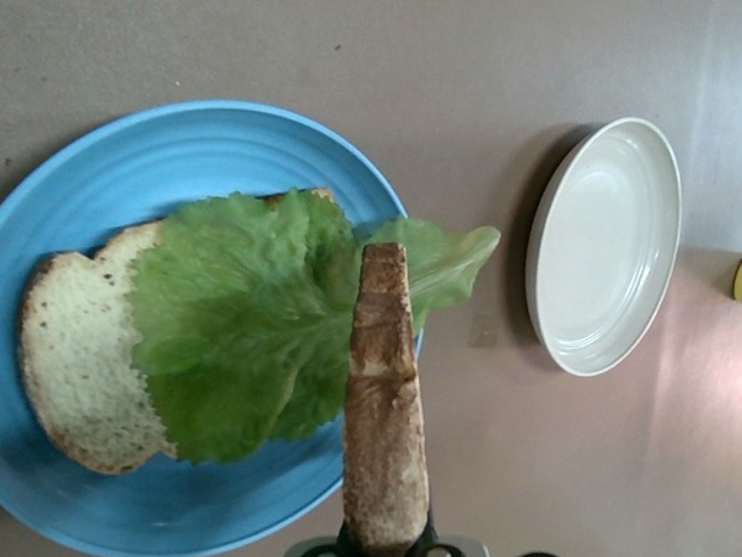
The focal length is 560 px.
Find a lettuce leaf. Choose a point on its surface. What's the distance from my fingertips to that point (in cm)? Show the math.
Where the fingertips would meet: pixel (394, 515), depth: about 16.4 cm
Lettuce leaf: pixel (244, 295), depth: about 23.0 cm
Ahead = object depth - fingertip depth = 23.0 - 16.4 = 6.6 cm
Right of the fingertips: about -6.6 cm
Down from the fingertips: about -6.6 cm
Straight-line distance = sqrt(ahead^2 + right^2 + down^2) = sqrt(6.6^2 + (-6.6)^2 + (-6.6)^2) = 11.4 cm
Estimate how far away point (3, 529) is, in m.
0.218
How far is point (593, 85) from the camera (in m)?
0.400
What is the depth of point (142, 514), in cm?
23.7
